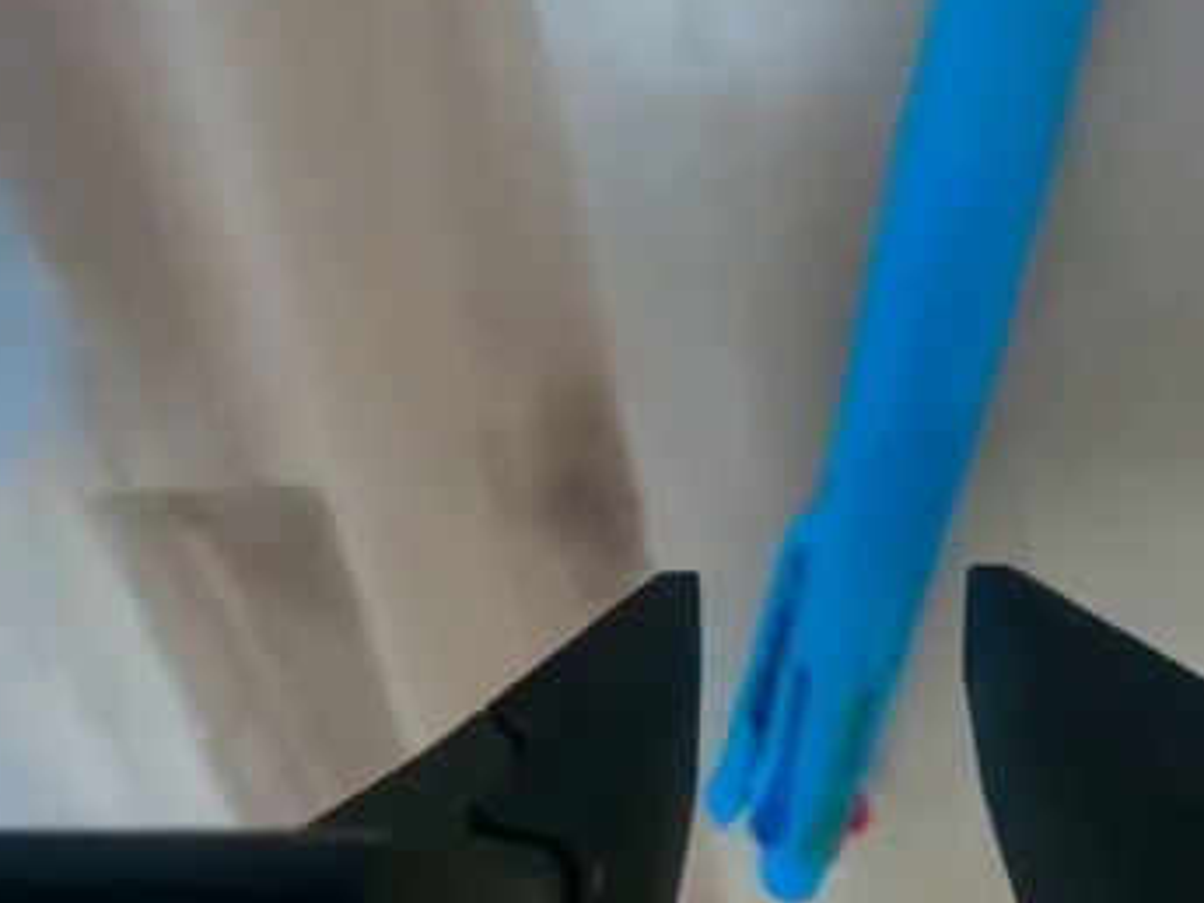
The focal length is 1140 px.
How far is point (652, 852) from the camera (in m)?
0.08
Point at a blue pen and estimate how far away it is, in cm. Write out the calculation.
Position in the image: (894, 400)
Endpoints: (860, 315), (999, 353)
Size in pixels = sqrt((999 - 860)**2 + (353 - 315)**2) = 144 px
Real size ~ 1.4 cm
Distance from the camera = focal length * real size / size in pixels = 1140 * 1.4 / 144 = 11.1 cm
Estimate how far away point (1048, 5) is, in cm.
9.7
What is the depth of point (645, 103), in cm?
11.6
